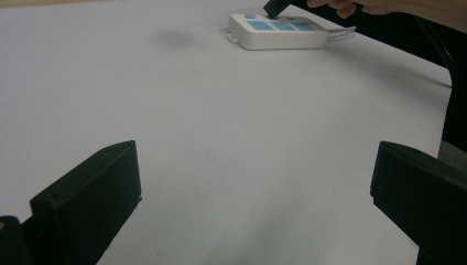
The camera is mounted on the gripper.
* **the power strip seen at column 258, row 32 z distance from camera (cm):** 34
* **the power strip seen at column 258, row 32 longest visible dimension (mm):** 167
